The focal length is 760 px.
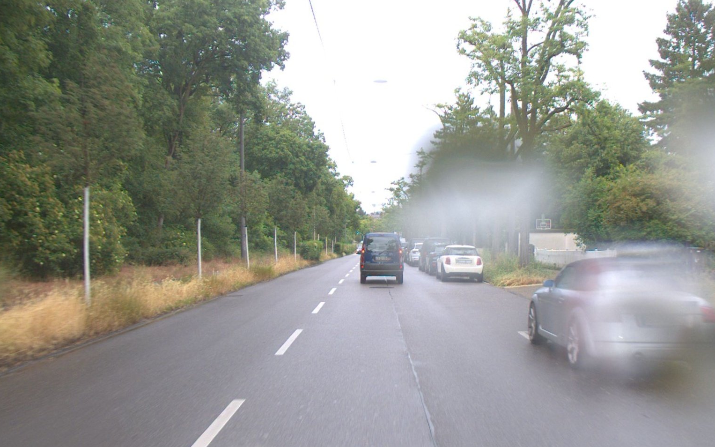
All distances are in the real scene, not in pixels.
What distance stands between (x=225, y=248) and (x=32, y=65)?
3568 centimetres

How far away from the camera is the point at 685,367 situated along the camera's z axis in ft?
30.0

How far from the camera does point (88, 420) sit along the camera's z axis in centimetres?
671

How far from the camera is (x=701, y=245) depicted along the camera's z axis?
2558cm

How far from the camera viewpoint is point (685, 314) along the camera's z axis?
8571mm

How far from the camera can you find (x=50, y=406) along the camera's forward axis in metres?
7.45

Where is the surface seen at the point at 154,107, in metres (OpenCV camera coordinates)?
(-11.27, -6.13, 42.84)

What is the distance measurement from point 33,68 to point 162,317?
10.0 metres

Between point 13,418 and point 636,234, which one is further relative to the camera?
point 636,234

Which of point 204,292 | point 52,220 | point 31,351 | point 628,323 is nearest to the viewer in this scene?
point 628,323

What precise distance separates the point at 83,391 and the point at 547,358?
18.8 feet

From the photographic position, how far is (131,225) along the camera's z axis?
34191mm

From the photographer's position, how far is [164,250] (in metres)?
41.2

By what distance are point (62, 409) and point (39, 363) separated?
3.63 metres

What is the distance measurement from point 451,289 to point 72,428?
1967cm

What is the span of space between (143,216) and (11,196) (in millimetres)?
12465

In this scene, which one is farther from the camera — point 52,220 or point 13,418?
point 52,220

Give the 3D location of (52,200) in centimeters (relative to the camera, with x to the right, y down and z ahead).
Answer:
(-1030, -73, 2625)

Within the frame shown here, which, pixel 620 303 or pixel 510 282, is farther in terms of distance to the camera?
pixel 510 282

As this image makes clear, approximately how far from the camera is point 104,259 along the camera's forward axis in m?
29.1

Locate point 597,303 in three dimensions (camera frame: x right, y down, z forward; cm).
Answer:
(287, 91, 889)

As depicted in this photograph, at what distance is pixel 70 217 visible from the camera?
2709cm

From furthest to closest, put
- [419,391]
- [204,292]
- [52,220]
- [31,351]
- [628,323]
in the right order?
[52,220]
[204,292]
[31,351]
[628,323]
[419,391]
